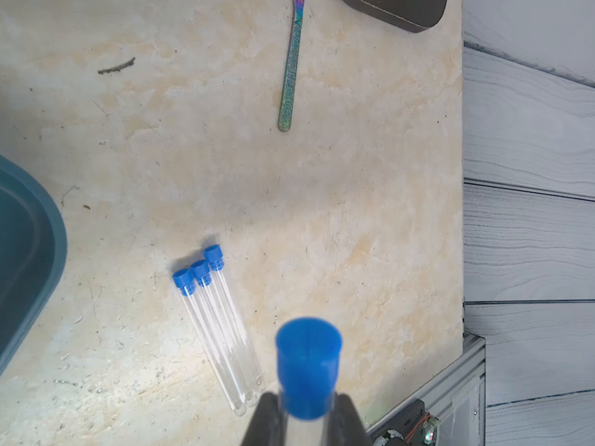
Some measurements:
Q: distance camera the blue cap near (302, 374)
A: 2.9 in
Q: How wide do my fingers need to spread to hold the blue cap near (302, 374)?
A: 0.5 in
